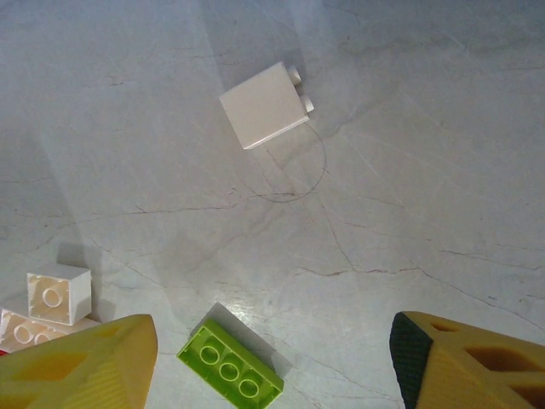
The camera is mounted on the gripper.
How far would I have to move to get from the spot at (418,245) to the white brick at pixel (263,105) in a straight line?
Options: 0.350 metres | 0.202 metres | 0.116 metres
0.116 metres
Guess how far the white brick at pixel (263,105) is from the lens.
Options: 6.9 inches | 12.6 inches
6.9 inches
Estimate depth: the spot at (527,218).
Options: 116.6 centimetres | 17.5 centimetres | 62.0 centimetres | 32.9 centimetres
17.5 centimetres
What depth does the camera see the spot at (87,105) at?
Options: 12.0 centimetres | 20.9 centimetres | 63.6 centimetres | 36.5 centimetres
20.9 centimetres
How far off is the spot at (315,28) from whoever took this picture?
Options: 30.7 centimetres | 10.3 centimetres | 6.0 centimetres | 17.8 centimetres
17.8 centimetres
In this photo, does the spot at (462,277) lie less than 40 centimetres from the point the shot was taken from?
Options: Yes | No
Yes
